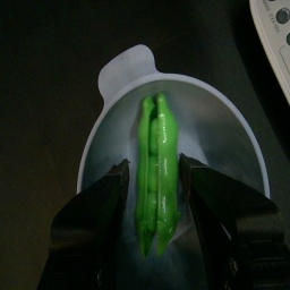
<question>Is point column 188, row 148 more distant from the camera than 10 inches? Return a boolean.</question>
<answer>false</answer>
<question>I want to know how far point column 5, row 123 is from the camera. Roughly is fine.</question>
<answer>about 7 inches</answer>
<question>How far is point column 15, row 87 from me, looking through this camera? Roughly is fine.</question>
<answer>about 7 inches</answer>
<question>Looking at this photo, what's the depth of point column 225, row 277? Roughly is fine.</question>
<answer>about 3 inches</answer>
<question>which one is more distant point column 60, row 54 or point column 262, row 91</question>
<answer>point column 60, row 54</answer>
<question>Tell me how far into the scene point column 188, row 267 sits, measured from the camera. Roughly is fine.</question>
<answer>about 6 inches</answer>
<question>What's the straight distance from point column 225, row 277 over to point column 15, row 87? Roughly is fine.</question>
<answer>about 8 inches</answer>
